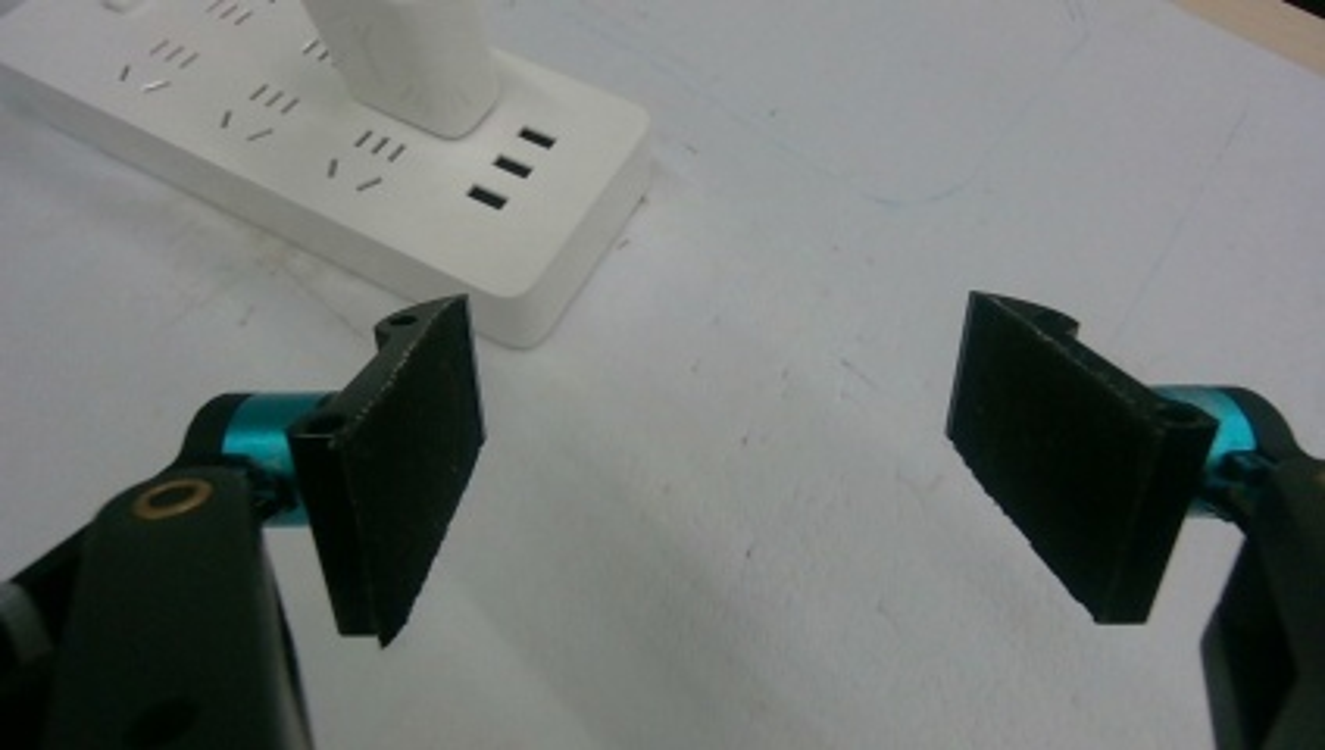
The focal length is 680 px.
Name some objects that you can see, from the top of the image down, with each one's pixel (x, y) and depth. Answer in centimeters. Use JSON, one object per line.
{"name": "white plug adapter", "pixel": [423, 64], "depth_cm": 19.4}
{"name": "white power strip", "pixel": [239, 104], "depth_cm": 21.7}

